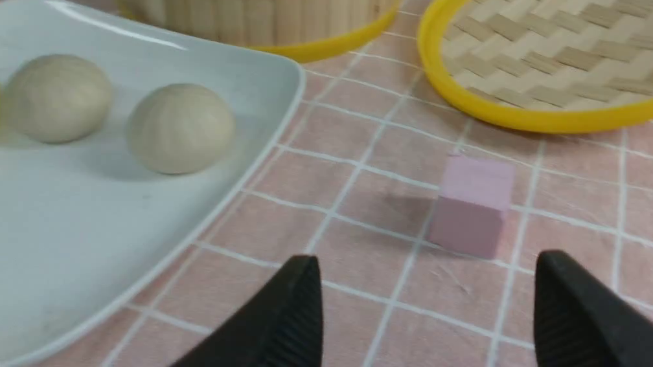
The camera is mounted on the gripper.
Let me know whether the pink cube exceeds 2 in in width.
a. No
b. Yes
-> a.
What is the real-world size of the pink cube at its longest?
a. 1.1 in
b. 1.9 in
c. 0.7 in
d. 0.4 in
-> b.
Checking: how far is the plate at <594, 29> from my camera right now?
a. 28.4 in
b. 17.0 in
-> b.
Guess how far the pink cube is from the lens.
a. 22.6 in
b. 11.1 in
-> b.
